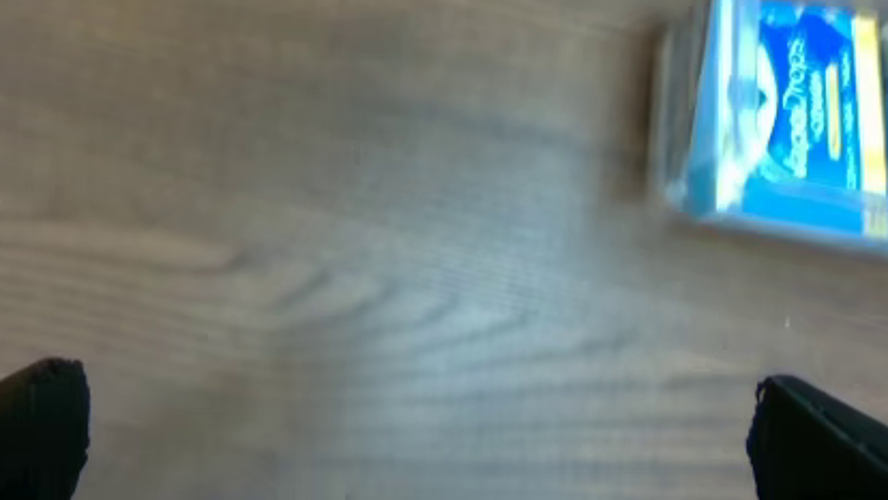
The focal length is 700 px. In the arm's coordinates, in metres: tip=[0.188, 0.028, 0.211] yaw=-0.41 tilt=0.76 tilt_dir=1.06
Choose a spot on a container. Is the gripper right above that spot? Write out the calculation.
Container: at (878, 108)
Where the gripper would land: (365, 380)
Offset right in the picture ≈ 0.238 m
Offset up in the picture ≈ 0.123 m
Picture right, in the arm's axes = (cos(yaw), sin(yaw)) = (cos(-0.41), sin(-0.41)) = (0.917, -0.399)
Picture up, in the arm's axes = (-sin(yaw), cos(yaw)) = (0.399, 0.917)
Move = offset right × picture right + offset up × picture up = 0.238 × (0.917, -0.399) + 0.123 × (0.399, 0.917) = (0.267, 0.018) m
New position = tip + move = (0.188, 0.028) + (0.267, 0.018) = (0.455, 0.046) m
Distance to move = √(0.267² + 0.018²) = 0.268 m
Lined up (within 0.02 m)? 0.268 ≥ 0.02, so no
